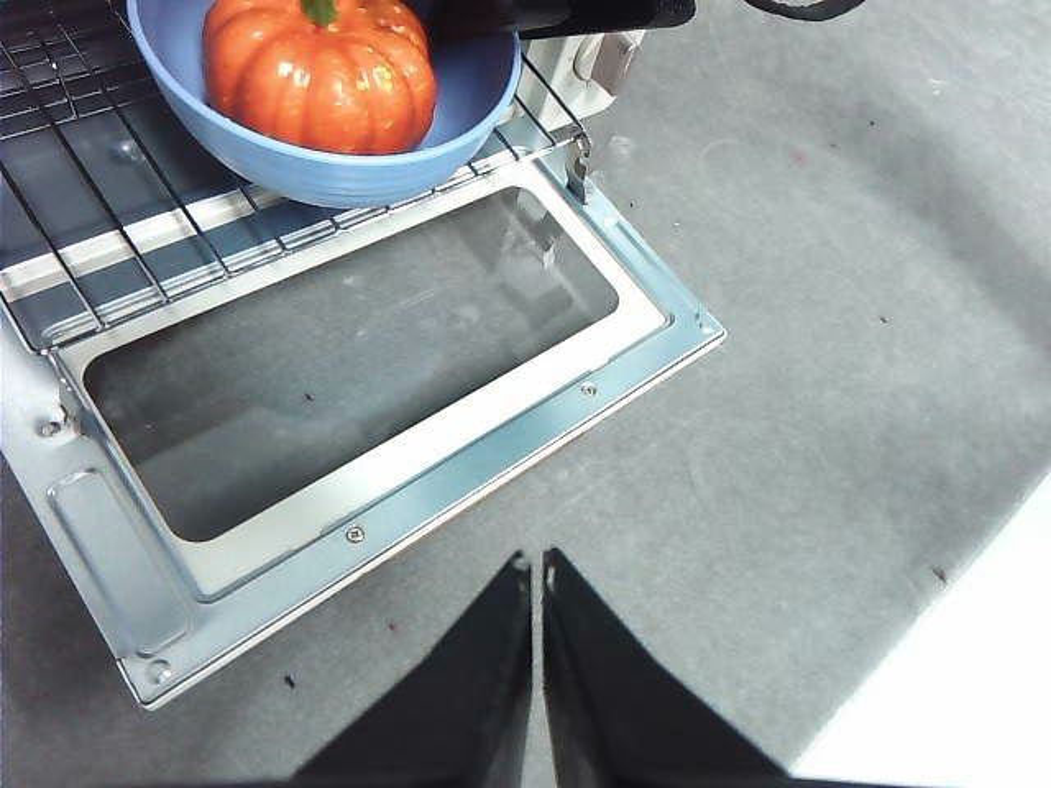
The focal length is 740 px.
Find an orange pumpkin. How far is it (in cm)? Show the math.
Pixel: (325, 74)
Opposite edges: (206, 77), (434, 77)
Span in pixels = 434 - 206 = 228 px
True span ≈ 8.2 cm
Distance = focal length · true span / span in pixels = 740 · 8.2 / 228 = 26.6 cm
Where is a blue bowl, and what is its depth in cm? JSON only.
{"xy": [480, 69], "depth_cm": 31.3}
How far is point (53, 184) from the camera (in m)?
0.33
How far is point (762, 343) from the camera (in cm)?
43.5
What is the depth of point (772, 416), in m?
0.41
